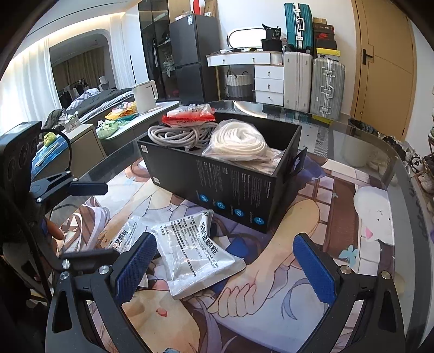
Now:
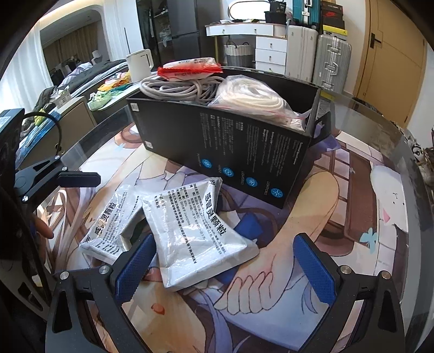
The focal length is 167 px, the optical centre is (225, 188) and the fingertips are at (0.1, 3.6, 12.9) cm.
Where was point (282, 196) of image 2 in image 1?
[264, 223]
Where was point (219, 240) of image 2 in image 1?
[213, 258]
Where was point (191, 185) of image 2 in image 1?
[189, 217]
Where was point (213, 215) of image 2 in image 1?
[207, 239]
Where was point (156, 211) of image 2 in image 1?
[162, 238]
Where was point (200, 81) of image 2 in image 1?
[197, 127]
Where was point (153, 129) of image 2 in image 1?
[160, 168]
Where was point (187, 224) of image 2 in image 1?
[187, 247]
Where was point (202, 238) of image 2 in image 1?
[200, 257]
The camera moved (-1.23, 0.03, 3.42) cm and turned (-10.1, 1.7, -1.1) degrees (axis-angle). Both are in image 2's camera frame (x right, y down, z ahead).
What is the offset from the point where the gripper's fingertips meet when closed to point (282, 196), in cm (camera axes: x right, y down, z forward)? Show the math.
Same point in image 1: (264, 223)
Lens distortion: small
Without the rotation = (264, 223) rotated by (10.1, -1.7, 1.1) degrees = (258, 194)
Disparity in x = 258 - 282 = -24 px
Pixels from centre = 258 - 225 = 33 px
Depth = (focal length * move right - pixels from centre * move ahead) / disparity = (167 * (-1.23) - 33 * 3.42) / (-24) = (-205.41 - 112.86) / (-24) = -318.27 / (-24) = 13.3 cm
Right of the camera ~ 4.7 cm
Down from the camera ~ 0.7 cm
From the fingertips = (right, down, depth) - fingertips = (4.7, 0.7, 13.3) - (0.1, 3.6, 12.9) = (4.6, -2.9, 0.4) cm
Between the fingers? no
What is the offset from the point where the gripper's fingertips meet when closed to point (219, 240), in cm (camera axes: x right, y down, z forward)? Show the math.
Same point in image 1: (213, 258)
Lens distortion: too large to triangulate
Depth ~ 11.0 cm
Right of the camera ~ -0.4 cm
Down from the camera ~ 3.6 cm
From the fingertips = (right, down, depth) - fingertips = (-0.4, 3.6, 11.0) - (0.1, 3.6, 12.9) = (-0.5, 0.0, -1.9) cm
Between the fingers? yes
